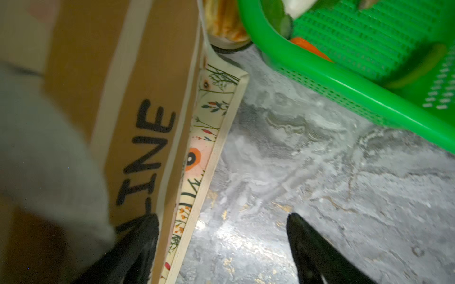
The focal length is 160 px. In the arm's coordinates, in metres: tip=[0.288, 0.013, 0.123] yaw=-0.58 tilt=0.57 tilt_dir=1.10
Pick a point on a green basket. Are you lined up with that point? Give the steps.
Green basket: pixel (370, 40)
Where the gripper would land: (227, 183)
Offset right in the picture: about 0.185 m
Offset up in the picture: about 0.172 m
Picture right, in the arm's axes = (cos(yaw), sin(yaw)) = (cos(-0.58), sin(-0.58)) = (0.836, -0.548)
Picture up, in the arm's axes = (-sin(yaw), cos(yaw)) = (0.548, 0.836)
Move = offset right * picture right + offset up * picture up = 0.185 * (0.836, -0.548) + 0.172 * (0.548, 0.836) = (0.249, 0.042) m
Target = tip + move = (0.288, 0.013) + (0.249, 0.042) = (0.537, 0.055) m
Length of the move = sqrt(0.249^2 + 0.042^2) = 0.253 m
Lined up (within 0.02 m)? 0.253 >= 0.02, so no
